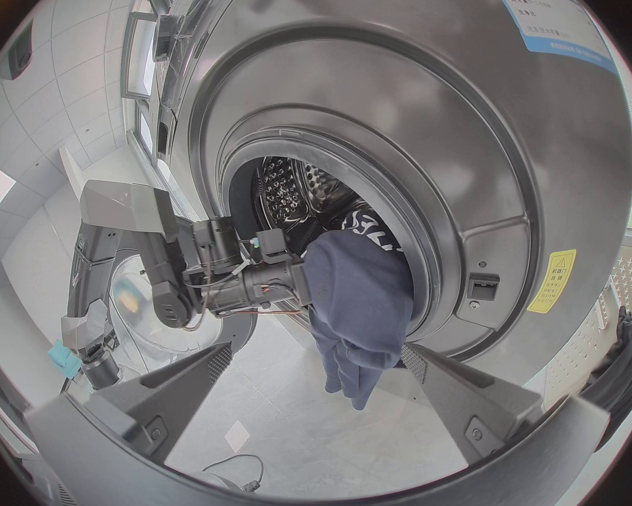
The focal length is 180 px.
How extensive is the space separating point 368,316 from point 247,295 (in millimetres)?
139

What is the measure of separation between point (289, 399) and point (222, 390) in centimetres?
33.9

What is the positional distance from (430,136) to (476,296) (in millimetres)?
117

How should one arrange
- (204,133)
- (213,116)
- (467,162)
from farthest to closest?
(204,133), (213,116), (467,162)

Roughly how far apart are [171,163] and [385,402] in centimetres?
76.2

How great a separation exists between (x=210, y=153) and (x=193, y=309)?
0.653 ft

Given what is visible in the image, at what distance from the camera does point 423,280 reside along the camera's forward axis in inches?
5.21

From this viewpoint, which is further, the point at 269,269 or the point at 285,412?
the point at 285,412

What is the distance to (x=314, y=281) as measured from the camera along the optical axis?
0.613 ft

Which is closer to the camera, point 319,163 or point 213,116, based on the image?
point 319,163

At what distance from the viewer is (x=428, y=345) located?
0.183 metres

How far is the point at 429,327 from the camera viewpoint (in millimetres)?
163

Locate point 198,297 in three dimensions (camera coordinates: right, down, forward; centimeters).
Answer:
(-14.5, 5.5, 19.7)

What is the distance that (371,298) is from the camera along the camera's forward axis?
0.152 meters

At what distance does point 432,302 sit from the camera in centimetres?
13.9

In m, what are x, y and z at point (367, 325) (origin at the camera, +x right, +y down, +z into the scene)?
(0.045, 0.063, 0.150)

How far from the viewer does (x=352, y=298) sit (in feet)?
0.526

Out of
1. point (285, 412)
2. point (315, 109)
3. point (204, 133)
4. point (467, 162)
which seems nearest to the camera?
point (467, 162)

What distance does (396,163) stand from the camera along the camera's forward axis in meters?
0.095

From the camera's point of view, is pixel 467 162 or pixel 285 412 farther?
pixel 285 412

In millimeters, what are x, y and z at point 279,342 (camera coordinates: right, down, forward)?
(-157, 384, 728)

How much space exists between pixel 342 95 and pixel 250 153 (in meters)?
0.101

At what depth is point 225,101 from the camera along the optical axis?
0.124m
